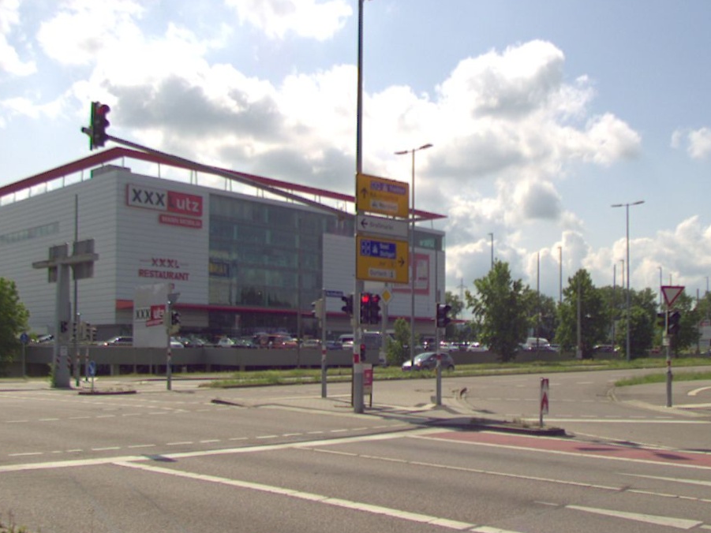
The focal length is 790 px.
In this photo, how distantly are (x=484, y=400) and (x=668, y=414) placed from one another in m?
6.39

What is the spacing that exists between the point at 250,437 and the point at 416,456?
380 centimetres

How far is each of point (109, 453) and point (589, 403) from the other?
19356mm

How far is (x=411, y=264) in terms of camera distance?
22.2m

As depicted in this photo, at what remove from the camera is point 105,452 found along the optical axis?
11875mm

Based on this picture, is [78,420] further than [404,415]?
No

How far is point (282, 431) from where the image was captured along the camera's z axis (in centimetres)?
1576

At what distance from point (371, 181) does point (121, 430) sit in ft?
31.3

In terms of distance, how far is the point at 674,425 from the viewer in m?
19.1

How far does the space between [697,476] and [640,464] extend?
1.28 meters

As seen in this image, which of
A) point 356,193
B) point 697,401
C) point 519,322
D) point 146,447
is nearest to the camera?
point 146,447

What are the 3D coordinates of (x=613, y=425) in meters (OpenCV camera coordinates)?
(6.36, 3.80, 19.00)

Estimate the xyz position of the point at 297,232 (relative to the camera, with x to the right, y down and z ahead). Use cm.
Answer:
(-433, -239, 6028)

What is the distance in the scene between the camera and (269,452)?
12.3 metres

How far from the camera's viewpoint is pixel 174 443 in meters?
13.4

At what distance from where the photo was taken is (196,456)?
1160cm

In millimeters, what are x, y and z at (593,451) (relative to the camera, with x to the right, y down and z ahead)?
(4168, 3142, 13482)

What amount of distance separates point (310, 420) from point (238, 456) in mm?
7049

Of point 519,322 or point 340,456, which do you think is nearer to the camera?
point 340,456

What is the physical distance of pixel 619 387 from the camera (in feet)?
109

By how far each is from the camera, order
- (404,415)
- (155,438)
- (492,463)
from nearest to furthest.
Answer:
1. (492,463)
2. (155,438)
3. (404,415)

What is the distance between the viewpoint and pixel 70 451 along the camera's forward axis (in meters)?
11.9

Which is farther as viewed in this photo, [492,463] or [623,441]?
[623,441]
